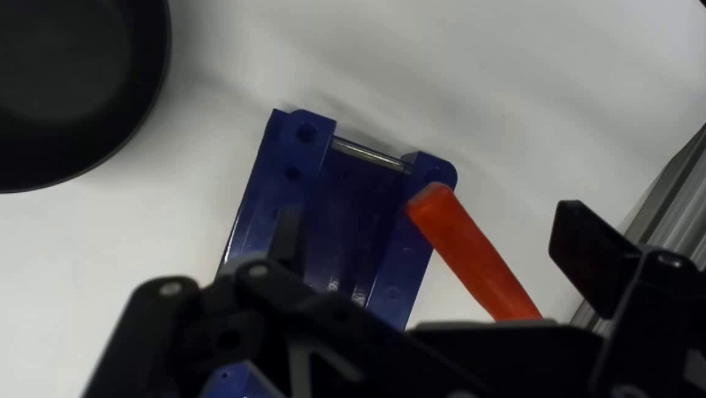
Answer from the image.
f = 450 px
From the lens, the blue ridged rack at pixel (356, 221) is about 31.0 cm away.
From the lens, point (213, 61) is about 34.6 cm away.
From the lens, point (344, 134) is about 34.7 cm away.
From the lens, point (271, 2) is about 34.9 cm away.
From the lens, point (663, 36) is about 35.3 cm away.
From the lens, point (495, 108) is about 35.1 cm away.
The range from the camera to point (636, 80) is 35.2 cm.
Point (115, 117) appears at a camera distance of 31.3 cm.
